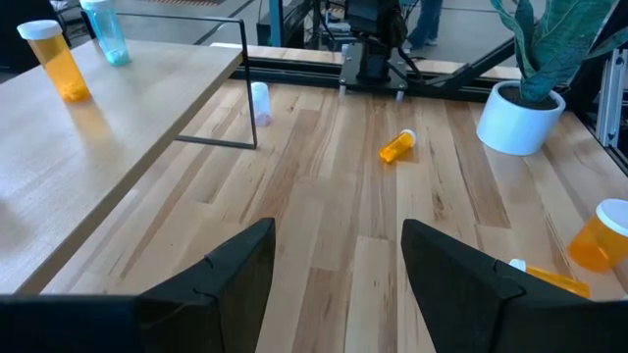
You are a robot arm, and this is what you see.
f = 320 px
<question>Give the lateral move that would center the gripper on the bottle seen at [40, 32]. [mm]</question>
<answer>left: 229 mm</answer>
<question>Seen from my wrist camera, is the bottle seen at [40, 32] above or below my line, and how far (mm)?</question>
<answer>up: 79 mm</answer>
<question>What's the approach-axis offset to the bottle seen at [40, 32] from the fingertips (mm)?</question>
<answer>176 mm</answer>
